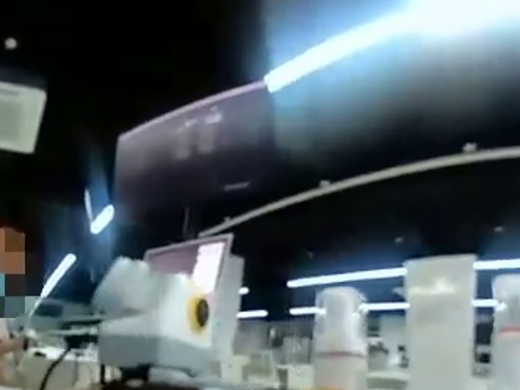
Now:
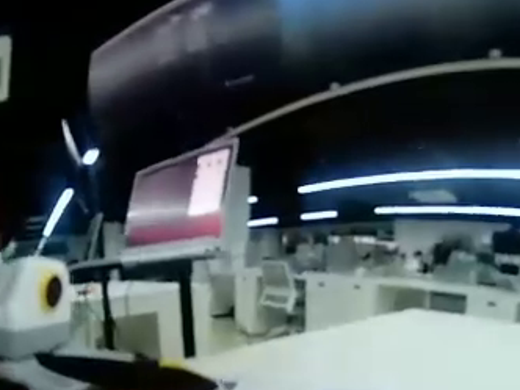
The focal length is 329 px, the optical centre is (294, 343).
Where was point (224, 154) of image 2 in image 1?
[220, 245]
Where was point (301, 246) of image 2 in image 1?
[288, 339]
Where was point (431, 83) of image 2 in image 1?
[413, 181]
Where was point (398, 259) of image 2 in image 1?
[382, 354]
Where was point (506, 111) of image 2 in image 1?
[482, 203]
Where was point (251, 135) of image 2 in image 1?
[245, 228]
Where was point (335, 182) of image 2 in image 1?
[322, 278]
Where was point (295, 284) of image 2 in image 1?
[277, 373]
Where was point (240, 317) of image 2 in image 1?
out of view
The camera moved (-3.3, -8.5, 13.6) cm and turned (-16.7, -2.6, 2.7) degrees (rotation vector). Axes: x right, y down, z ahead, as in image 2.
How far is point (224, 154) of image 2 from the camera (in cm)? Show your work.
Match in image 1: (220, 245)
Lens distortion: too large to triangulate
Depth ≈ 60.6 cm
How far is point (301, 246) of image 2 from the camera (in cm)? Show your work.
Match in image 1: (288, 339)
Lens distortion: small
Without the rotation = (288, 339) rotated by (16.7, 2.6, -2.7) degrees = (301, 240)
Shift in y = 240 - 246 = -6 px, too small to triangulate
Depth ≈ 492.1 cm
